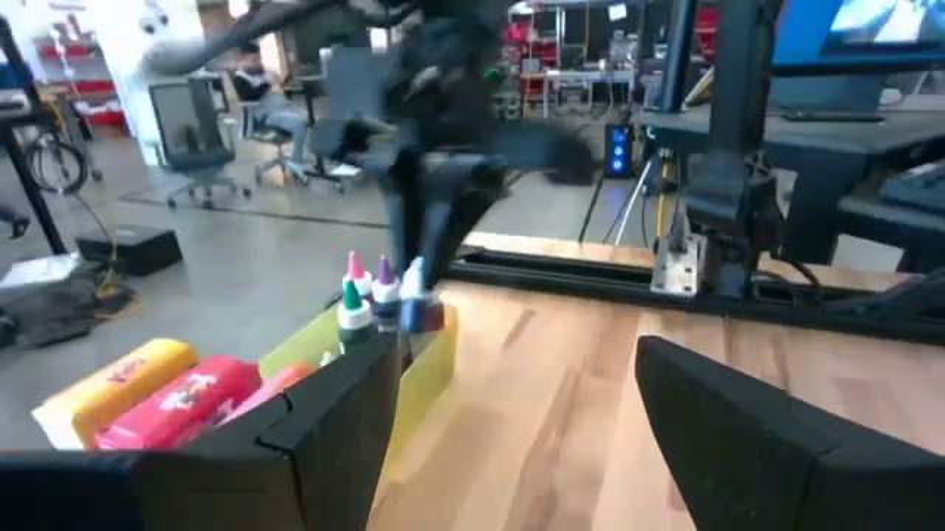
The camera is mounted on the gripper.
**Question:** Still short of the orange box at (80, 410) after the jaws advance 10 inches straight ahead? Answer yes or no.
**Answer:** No.

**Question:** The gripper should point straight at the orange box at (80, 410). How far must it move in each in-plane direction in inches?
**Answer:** left by 8.7, down by 3.9

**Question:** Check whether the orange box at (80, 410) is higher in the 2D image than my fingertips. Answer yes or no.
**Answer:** No.

